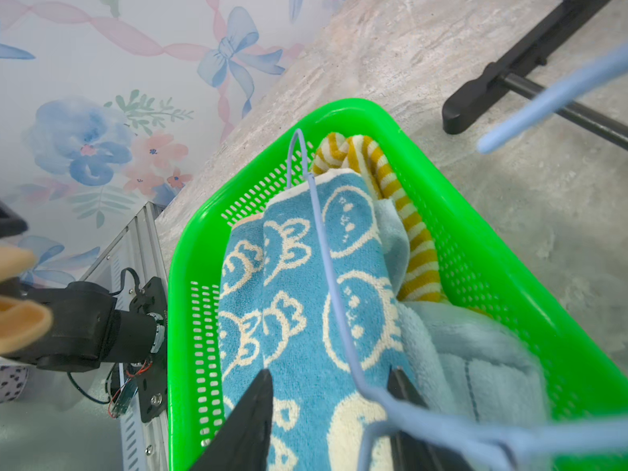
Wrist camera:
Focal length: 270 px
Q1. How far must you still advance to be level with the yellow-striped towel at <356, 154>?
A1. 7 in more.

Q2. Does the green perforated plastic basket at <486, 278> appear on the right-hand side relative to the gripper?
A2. yes

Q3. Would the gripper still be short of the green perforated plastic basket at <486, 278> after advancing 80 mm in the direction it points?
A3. no

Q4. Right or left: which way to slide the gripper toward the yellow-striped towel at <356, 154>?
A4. Right, judging by the image.

